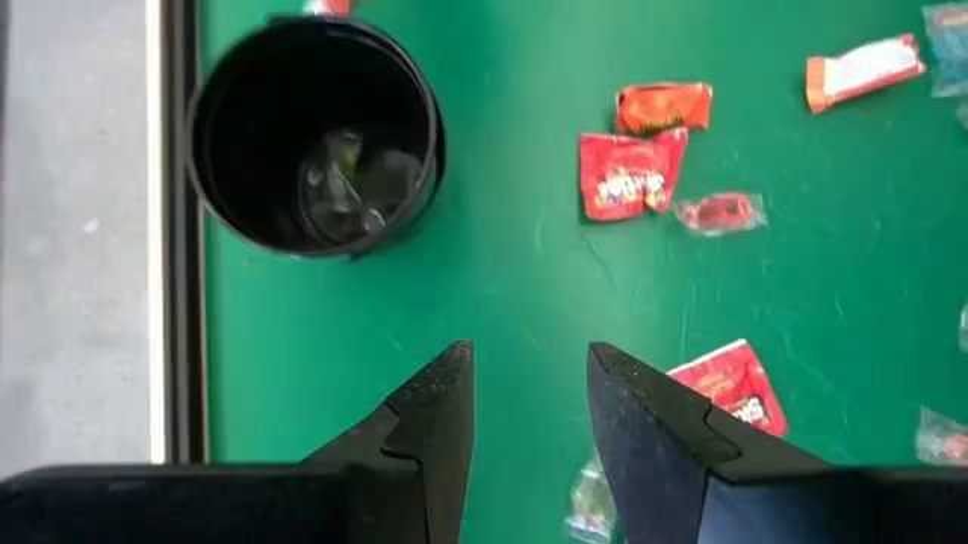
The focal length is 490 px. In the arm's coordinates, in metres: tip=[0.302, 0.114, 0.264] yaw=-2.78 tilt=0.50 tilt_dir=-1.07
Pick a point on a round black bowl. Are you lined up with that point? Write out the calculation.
Round black bowl: at (316, 136)
Going straight down, the gripper lands at: (530, 351)
Gap right in the image ≈ -0.163 m
Gap up in the image ≈ 0.165 m
Image right, in the arm's axes = (cos(yaw), sin(yaw)) = (cos(-2.78), sin(-2.78)) = (-0.935, -0.354)
Image up, in the arm's axes = (-sin(yaw), cos(yaw)) = (0.354, -0.935)
Move = gap right · image right + gap up · image up = -0.163 · (-0.935, -0.354) + 0.165 · (0.354, -0.935) = (0.211, -0.097) m
New position = tip + move = (0.302, 0.114) + (0.211, -0.097) = (0.513, 0.017) m
Length of the move = √(0.211² + (-0.097)²) = 0.232 m
Lined up (within 0.02 m)? 0.232 ≥ 0.02, so no
